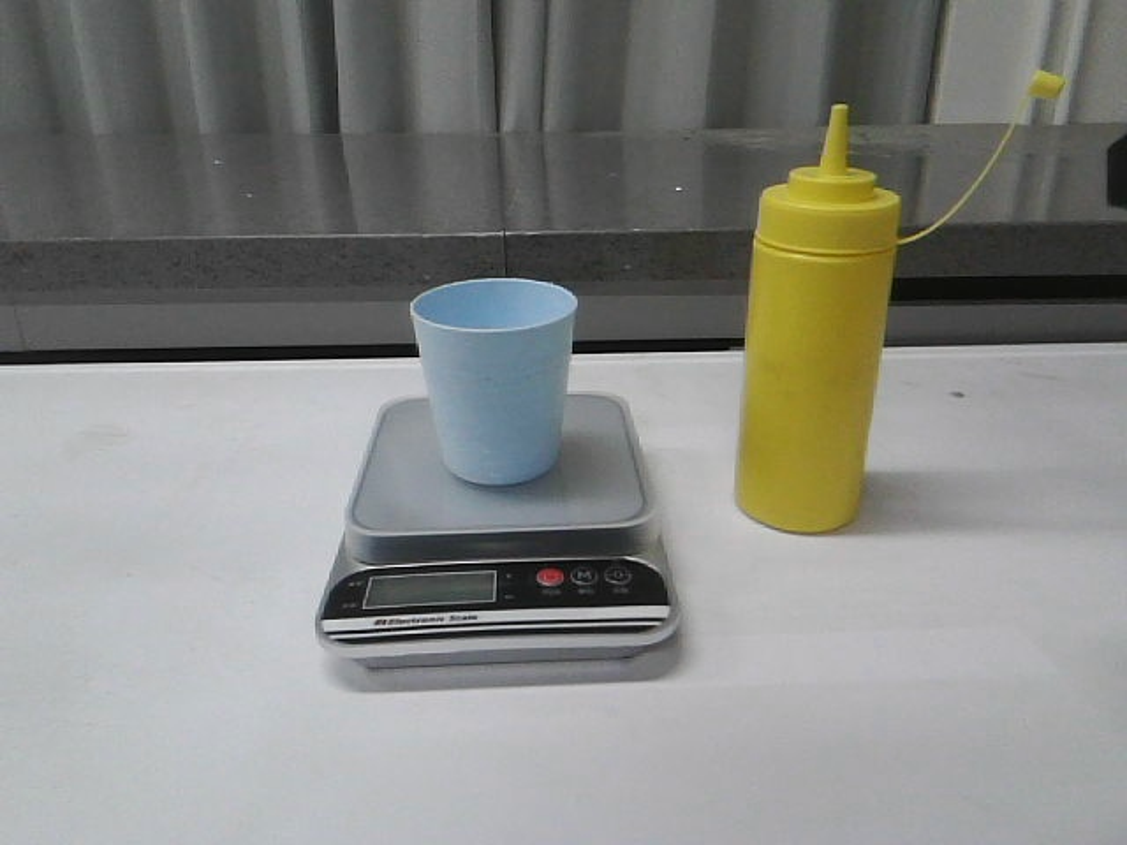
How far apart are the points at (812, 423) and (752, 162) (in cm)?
98.8
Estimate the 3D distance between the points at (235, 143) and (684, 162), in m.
0.637
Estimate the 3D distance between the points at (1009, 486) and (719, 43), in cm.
89.6
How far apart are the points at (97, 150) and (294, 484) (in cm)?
105.7
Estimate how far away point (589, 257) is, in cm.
63.5
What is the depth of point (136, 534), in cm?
44.4
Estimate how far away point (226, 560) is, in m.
0.423
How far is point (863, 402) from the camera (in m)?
0.411
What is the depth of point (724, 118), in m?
1.232
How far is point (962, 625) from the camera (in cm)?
36.7
